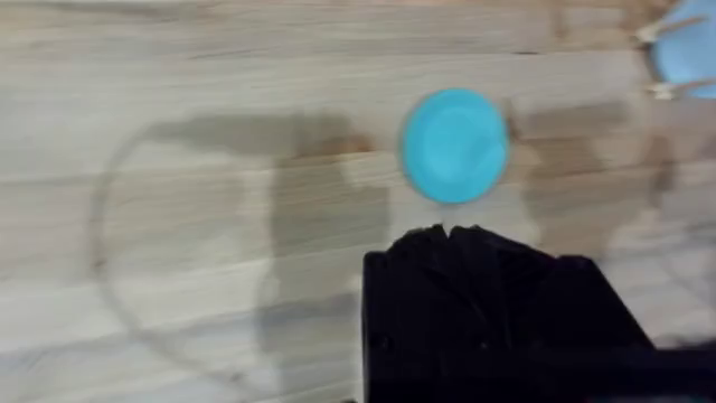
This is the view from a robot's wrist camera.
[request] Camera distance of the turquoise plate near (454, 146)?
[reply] 16.5 in
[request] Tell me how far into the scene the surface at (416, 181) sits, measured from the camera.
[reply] 16.1 in
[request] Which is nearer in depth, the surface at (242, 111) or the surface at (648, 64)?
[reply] the surface at (242, 111)
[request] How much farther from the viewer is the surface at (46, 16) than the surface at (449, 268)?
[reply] 6.5 in
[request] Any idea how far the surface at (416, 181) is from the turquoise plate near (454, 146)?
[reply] 2.2 in
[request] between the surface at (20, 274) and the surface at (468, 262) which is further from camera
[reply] the surface at (20, 274)
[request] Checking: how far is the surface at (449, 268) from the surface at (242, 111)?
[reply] 10.7 in
